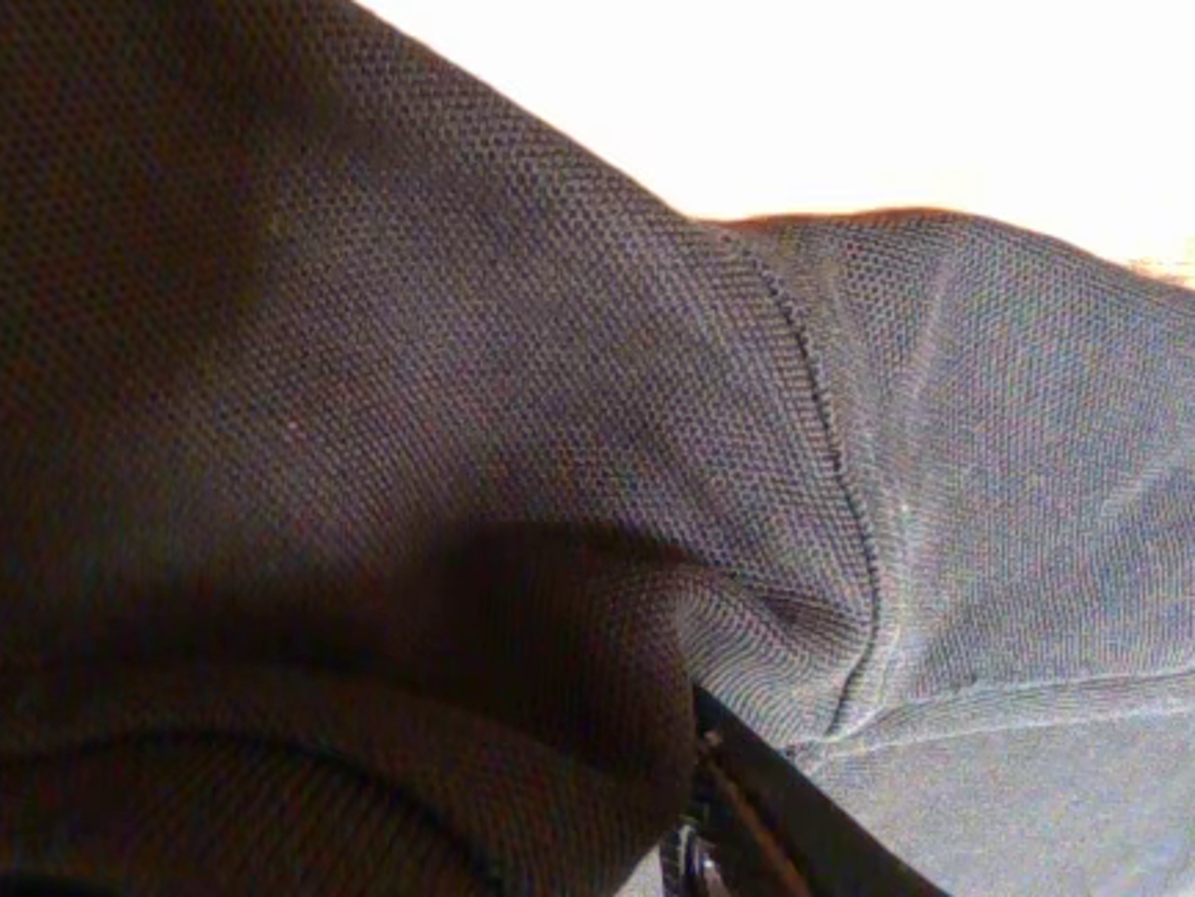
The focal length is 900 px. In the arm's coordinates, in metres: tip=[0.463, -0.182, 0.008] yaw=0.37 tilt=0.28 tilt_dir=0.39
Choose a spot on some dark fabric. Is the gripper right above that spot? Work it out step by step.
Dark fabric: pixel (230, 459)
Where the gripper would land: (471, 720)
Error right in the image ≈ -0.021 m
Error up in the image ≈ 0.031 m
Image right, in the arm's axes = (cos(yaw), sin(yaw)) = (cos(0.37), sin(0.37)) = (0.932, 0.362)
Image up, in the arm's axes = (-sin(yaw), cos(yaw)) = (-0.362, 0.932)
Move = error right × image right + error up × image up = -0.021 × (0.932, 0.362) + 0.031 × (-0.362, 0.932) = (-0.031, 0.021) m
Target = tip + move = (0.463, -0.182) + (-0.031, 0.021) = (0.432, -0.161) m
Distance to move = √((-0.031)² + 0.021²) = 0.037 m
Lined up (within 0.02 m)? 0.037 ≥ 0.02, so no
